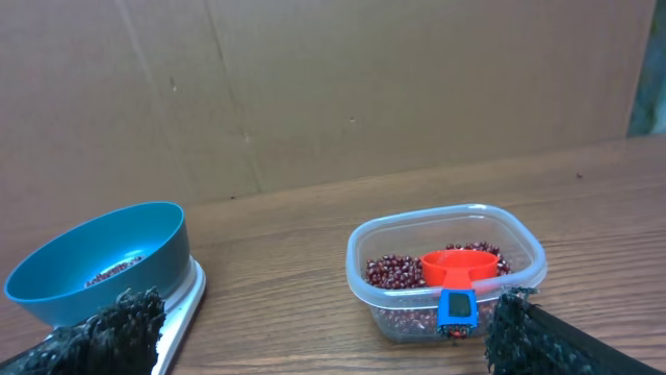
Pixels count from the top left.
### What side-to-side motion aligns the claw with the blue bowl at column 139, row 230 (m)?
Close to 0.246 meters to the left.

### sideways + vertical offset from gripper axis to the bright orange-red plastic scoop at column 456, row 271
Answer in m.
Move the gripper 0.097 meters to the right and 0.099 meters down.

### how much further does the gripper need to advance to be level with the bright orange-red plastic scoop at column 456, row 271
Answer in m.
Approx. 0.141 meters.

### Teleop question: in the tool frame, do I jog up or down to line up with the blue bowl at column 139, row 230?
For pointing at the blue bowl at column 139, row 230, the required vertical shift in the gripper frame is down.

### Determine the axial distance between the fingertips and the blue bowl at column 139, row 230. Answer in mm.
Estimated 295 millimeters.

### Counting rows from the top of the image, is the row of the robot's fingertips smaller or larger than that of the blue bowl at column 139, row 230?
The row number is larger for the robot's fingertips.

